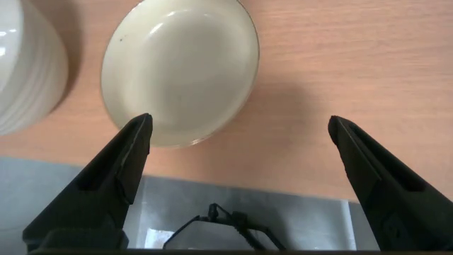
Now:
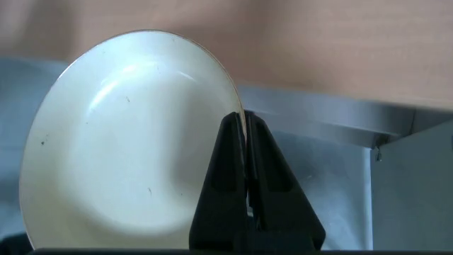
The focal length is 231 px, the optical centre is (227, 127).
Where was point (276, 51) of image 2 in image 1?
[261, 143]
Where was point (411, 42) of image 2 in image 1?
[412, 132]
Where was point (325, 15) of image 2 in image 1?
[311, 99]
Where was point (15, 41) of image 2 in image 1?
out of view
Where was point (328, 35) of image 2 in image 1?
[318, 123]
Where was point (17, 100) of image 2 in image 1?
out of view
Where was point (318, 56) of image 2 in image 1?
[311, 149]
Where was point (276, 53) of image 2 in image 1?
[261, 146]
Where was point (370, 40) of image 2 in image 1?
[367, 129]
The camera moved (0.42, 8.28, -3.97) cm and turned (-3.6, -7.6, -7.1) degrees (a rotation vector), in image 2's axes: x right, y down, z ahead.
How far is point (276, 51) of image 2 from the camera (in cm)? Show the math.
In image 1: (261, 143)
Lens distortion: small
Without the rotation = (261, 143) rotated by (3.6, 7.6, 7.1) degrees = (291, 135)
Parallax in y = 135 - 51 = 84 px
Pixels from centre = 135 - 127 = 8 px
Depth = (focal length × move down - pixels from centre × move ahead) / parallax = (231 × 8.28 - 8 × (-3.97)) / 84 = (1912.68 - (-31.76)) / 84 = 1944.44 / 84 = 23.1 cm
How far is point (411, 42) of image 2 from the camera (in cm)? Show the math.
In image 1: (412, 132)
Lens distortion: small
Without the rotation = (412, 132) rotated by (3.6, 7.6, 7.1) degrees = (466, 145)
Parallax in y = 145 - 42 = 103 px
Pixels from centre = 145 - 127 = 18 px
Depth = (focal length × move down - pixels from centre × move ahead) / parallax = (231 × 8.28 - 18 × (-3.97)) / 103 = (1912.68 - (-71.46)) / 103 = 1984.14 / 103 = 19.3 cm
